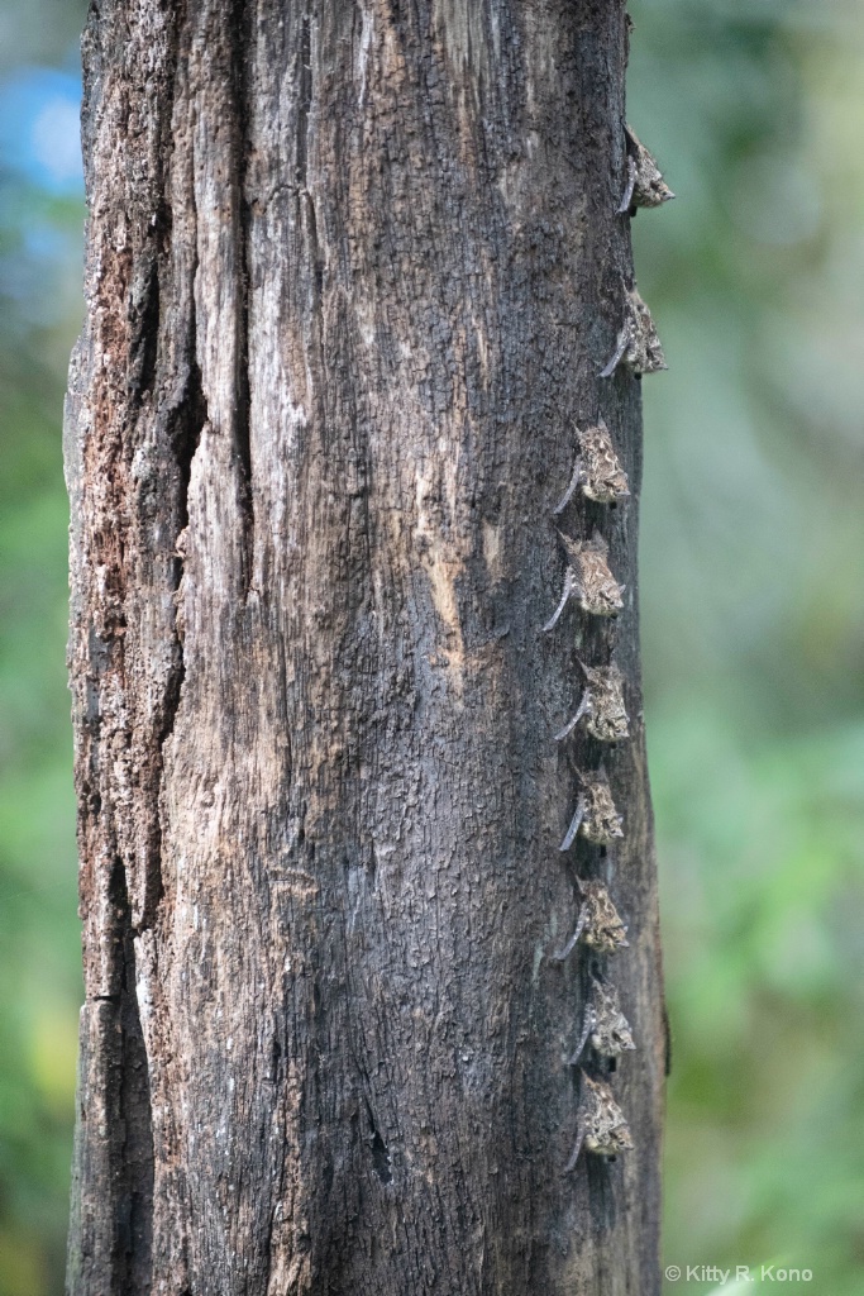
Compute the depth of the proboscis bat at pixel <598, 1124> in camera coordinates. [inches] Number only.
35.1

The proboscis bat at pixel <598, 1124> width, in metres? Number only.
0.029

